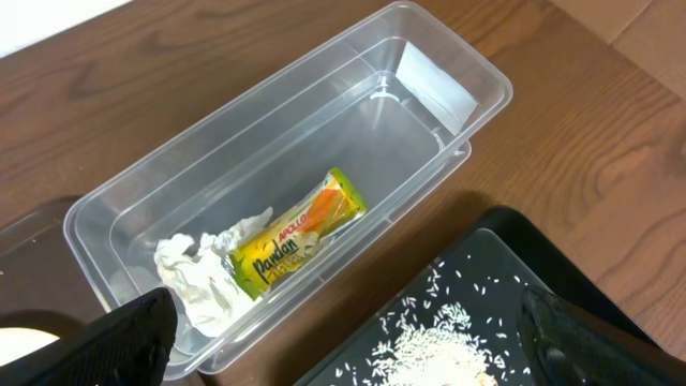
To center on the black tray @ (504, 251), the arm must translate right.
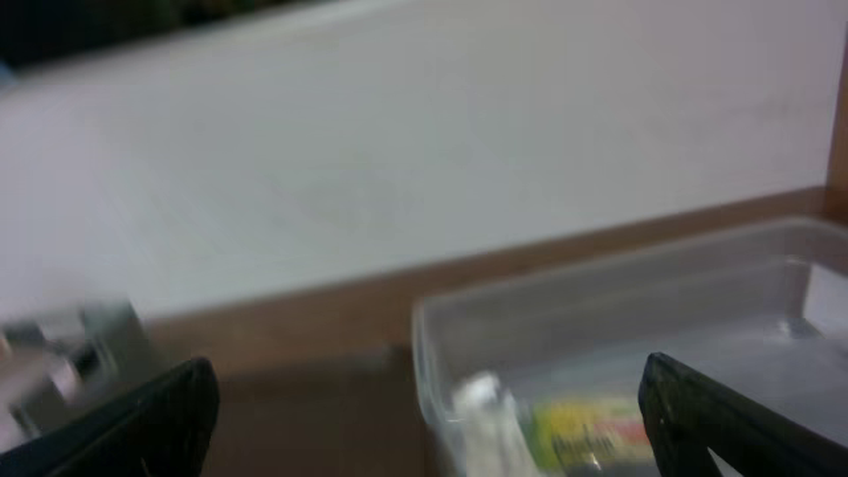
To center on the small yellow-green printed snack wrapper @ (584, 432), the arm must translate right.
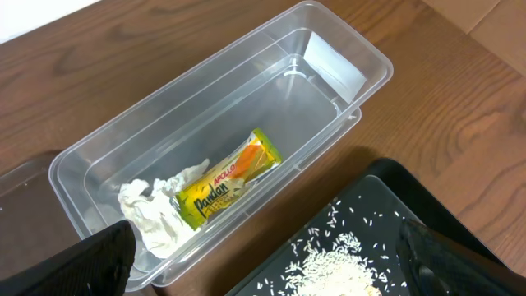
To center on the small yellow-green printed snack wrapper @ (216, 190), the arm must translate left.
